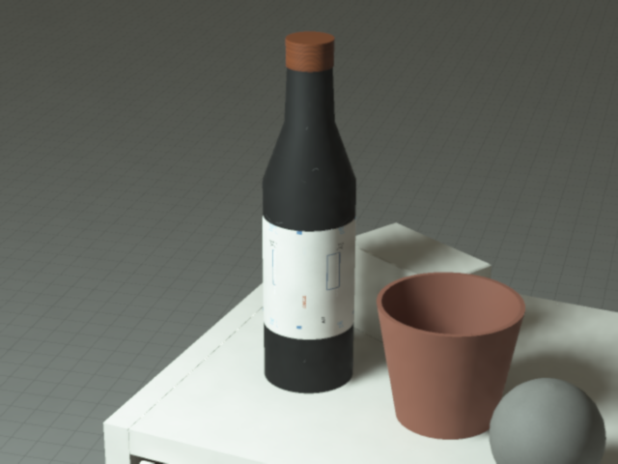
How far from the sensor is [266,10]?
120.53 inches

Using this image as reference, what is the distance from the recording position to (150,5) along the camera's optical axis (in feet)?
10.15

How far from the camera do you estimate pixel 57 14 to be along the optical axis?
3.02 meters

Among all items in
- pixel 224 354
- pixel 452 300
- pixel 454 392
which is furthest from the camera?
pixel 224 354

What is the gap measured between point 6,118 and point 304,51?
160.0 cm

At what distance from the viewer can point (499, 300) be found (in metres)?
0.93

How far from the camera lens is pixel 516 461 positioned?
81.9 centimetres

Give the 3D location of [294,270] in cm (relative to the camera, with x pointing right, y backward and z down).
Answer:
(-0.9, -92.2, 2.4)

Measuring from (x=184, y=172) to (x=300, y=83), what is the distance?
4.247 ft

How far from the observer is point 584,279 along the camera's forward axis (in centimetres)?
182.7

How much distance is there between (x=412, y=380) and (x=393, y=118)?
5.078ft

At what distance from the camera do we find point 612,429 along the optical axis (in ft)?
3.00

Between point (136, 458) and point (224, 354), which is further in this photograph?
point (224, 354)

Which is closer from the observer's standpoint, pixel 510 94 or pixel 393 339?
pixel 393 339

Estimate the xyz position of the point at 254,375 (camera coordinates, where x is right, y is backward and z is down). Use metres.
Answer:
(-0.037, -0.978, 0.096)

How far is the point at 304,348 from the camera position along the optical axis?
3.090 ft

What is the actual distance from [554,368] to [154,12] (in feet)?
7.16
